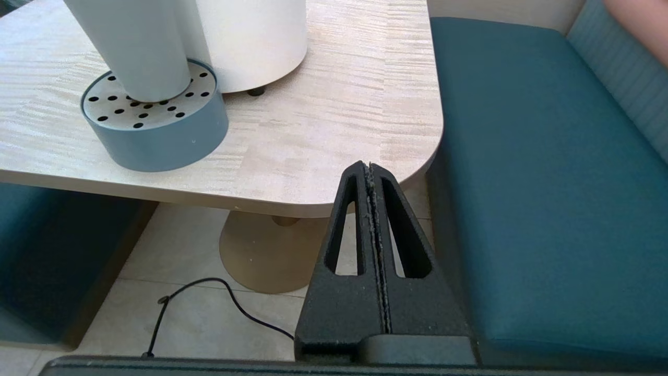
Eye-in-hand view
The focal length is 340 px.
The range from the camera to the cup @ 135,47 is 0.27 metres.
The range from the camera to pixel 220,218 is 1.17 metres.
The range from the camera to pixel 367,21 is 0.53 metres.
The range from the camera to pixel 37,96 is 0.38 metres.
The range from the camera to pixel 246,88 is 0.38 metres.
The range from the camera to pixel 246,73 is 0.36 metres.
